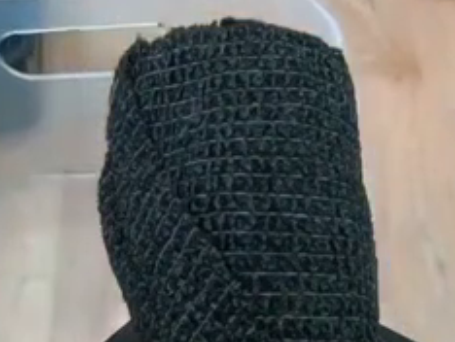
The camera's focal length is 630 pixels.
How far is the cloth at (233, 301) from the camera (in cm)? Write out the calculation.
Actual size ≈ 3.3 cm
Edge pixels: (130, 316), (377, 282)
Apparent size = √((377 - 130)² + (316 - 282)²) = 249 px
Depth = focal length × actual size / apparent size = 630 × 3.3 / 249 = 8.3 cm
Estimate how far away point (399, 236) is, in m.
0.213
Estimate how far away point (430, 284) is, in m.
0.205
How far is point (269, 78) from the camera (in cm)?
8.9
